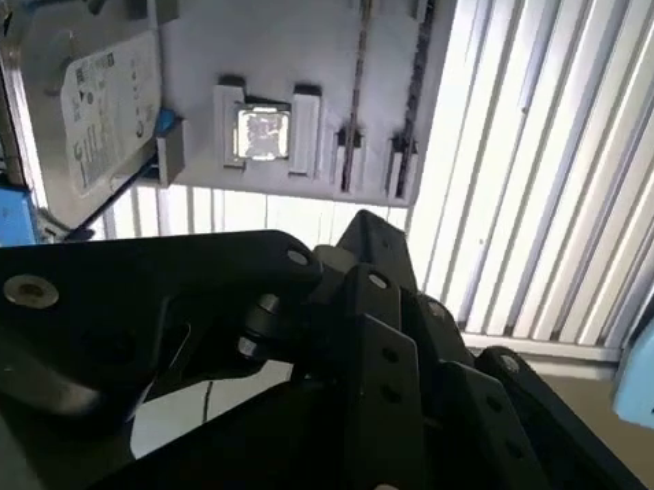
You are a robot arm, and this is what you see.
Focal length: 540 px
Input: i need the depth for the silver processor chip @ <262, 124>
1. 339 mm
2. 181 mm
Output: 1
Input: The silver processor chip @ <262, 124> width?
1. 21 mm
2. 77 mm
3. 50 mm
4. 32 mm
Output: 4
